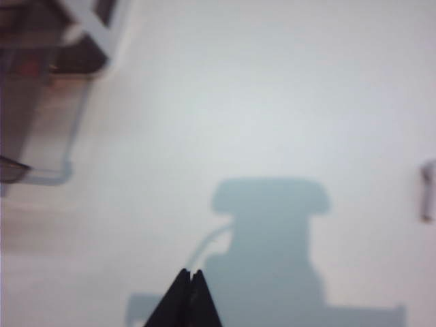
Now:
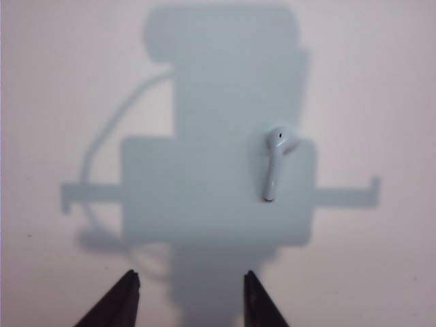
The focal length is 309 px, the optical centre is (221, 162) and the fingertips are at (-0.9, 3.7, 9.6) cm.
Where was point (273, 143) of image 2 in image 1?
[433, 175]
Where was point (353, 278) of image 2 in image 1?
out of view
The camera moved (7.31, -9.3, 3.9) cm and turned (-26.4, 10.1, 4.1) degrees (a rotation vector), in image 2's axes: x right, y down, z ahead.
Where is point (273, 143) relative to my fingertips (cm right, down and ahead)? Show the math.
Match in image 1: (433, 175)
Lens distortion: small
Without the rotation = (433, 175) rotated by (26.4, -10.1, -4.1) degrees = (372, 17)
Disparity in y = 17 - 143 = -126 px
Pixels from centre = 17 - 162 = -145 px
Depth = (focal length × move down - pixels from centre × move ahead) / disparity = (309 × (-9.3) - (-145) × 3.9) / (-126) = (-2873.7 - (-565.5)) / (-126) = -2308.2 / (-126) = 18.3 cm
Right of the camera = (x - centre x) × depth / focal length = (273 - 221) × 18.3 / 309 = 3.1 cm
Down from the camera = (y - centre y) × depth / focal length = (143 - 162) × 18.3 / 309 = -1.1 cm
From the fingertips = (right, down, depth) - fingertips = (3.1, -1.1, 18.3) - (-0.9, 3.7, 9.6) = (4.0, -4.8, 8.7) cm
Is that point where the fingertips would close? no
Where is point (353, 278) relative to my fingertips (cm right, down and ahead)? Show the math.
Match in image 1: out of view, so can't triangulate
Estimated depth ≈ 19.3 cm
Right of the camera ≈ 8.1 cm
Down from the camera ≈ 7.2 cm
From the fingertips = (right, down, depth) - fingertips = (8.1, 7.2, 19.3) - (-0.9, 3.7, 9.6) = (9.0, 3.5, 9.7) cm
Is that point where the fingertips would close? no
